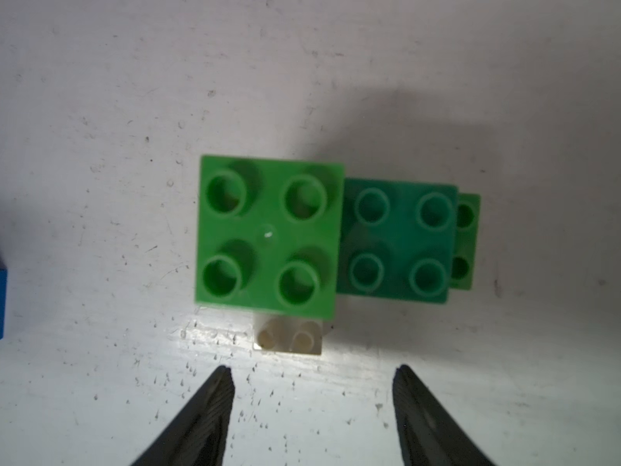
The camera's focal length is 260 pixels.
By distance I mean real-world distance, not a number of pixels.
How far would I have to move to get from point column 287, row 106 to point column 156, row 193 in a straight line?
Close to 8.0 cm.

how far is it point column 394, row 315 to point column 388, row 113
Somewhere around 9.3 cm.

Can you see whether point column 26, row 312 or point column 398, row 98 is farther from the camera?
The farther one is point column 26, row 312.

